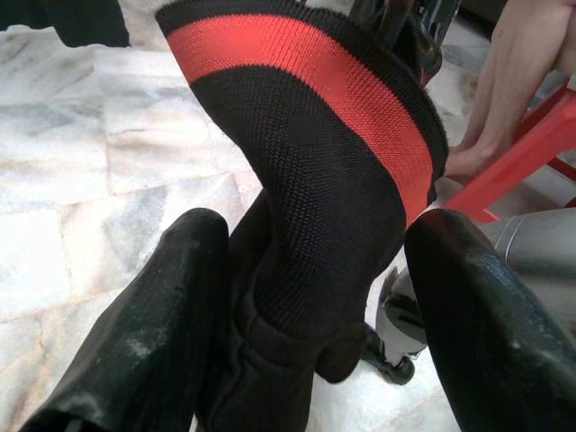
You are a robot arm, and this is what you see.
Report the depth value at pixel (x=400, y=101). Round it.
0.08 meters.
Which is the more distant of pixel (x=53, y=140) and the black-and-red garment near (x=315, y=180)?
Pixel (x=53, y=140).
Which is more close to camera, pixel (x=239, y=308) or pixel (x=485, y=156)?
Pixel (x=239, y=308).
